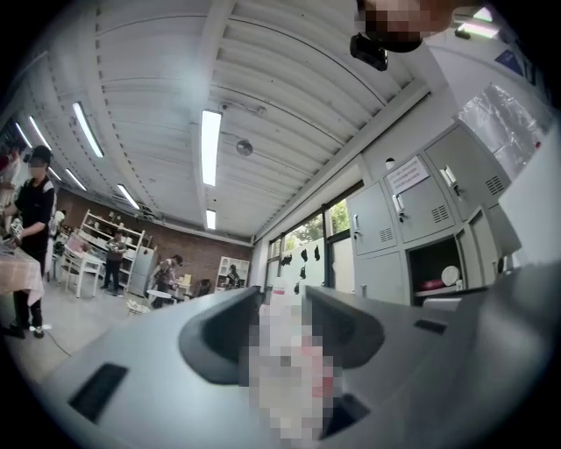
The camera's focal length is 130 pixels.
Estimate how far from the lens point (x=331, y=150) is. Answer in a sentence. From the viewpoint of this photo, point (x=331, y=150) is 164.6 centimetres away.
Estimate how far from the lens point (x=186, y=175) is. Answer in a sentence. From the viewpoint of this photo, point (x=186, y=175) is 217.3 centimetres away.
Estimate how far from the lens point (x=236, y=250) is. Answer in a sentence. From the viewpoint of this photo, point (x=236, y=250) is 454.7 centimetres away.
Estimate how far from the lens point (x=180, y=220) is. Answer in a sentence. From the viewpoint of this photo, point (x=180, y=220) is 380.9 centimetres away.
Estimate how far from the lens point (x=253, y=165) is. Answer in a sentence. From the viewpoint of this photo, point (x=253, y=165) is 198.2 centimetres away.
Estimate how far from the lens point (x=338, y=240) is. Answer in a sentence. From the viewpoint of this photo, point (x=338, y=240) is 184.2 centimetres away.
